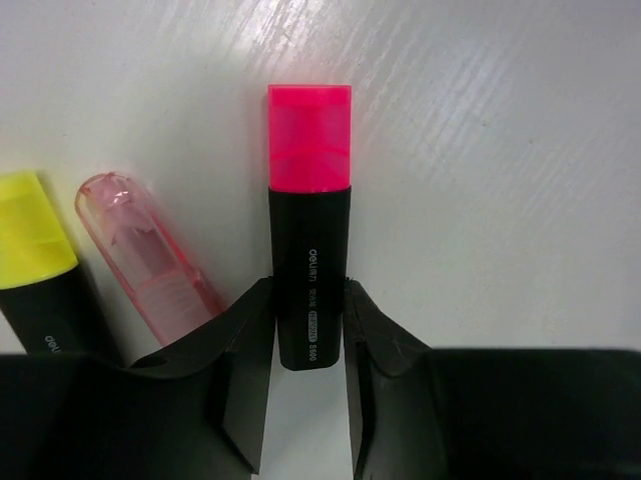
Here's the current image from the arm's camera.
Were the photo reflected across its horizontal midline, where would the yellow cap located at (36, 252) end up, left or right?
Answer:
Left
If the pink stub located at (310, 115) is struck on the side facing away from the yellow cap located at (36, 252), which way does it get knocked from the camera's view, right or left?
Answer:
Left
Which of the yellow cap located at (36, 252) or the pink stub located at (310, 115) leaves more empty space between itself and the top of the image?
Answer:
The yellow cap
